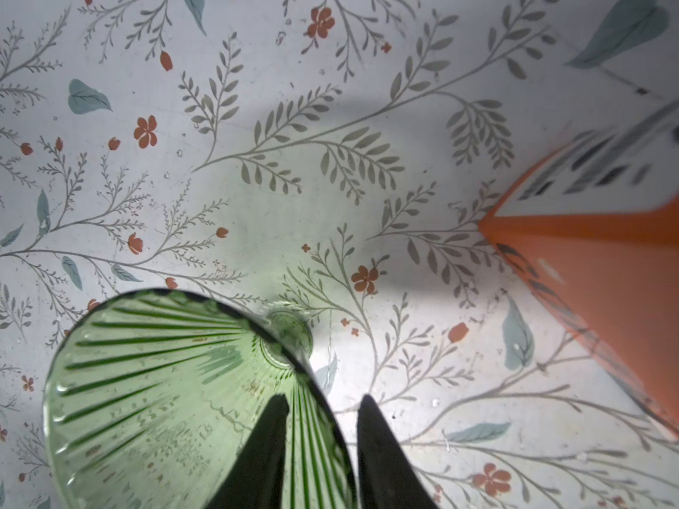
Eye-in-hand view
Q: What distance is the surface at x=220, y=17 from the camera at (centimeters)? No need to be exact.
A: approximately 14cm
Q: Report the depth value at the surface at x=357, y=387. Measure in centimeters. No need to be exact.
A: approximately 15cm
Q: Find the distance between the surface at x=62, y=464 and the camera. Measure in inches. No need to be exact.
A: approximately 3in
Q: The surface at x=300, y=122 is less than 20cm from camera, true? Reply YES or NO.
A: YES
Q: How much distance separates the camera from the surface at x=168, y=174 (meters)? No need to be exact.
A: approximately 0.15m
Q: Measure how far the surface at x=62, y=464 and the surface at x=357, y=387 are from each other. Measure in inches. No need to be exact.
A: approximately 5in
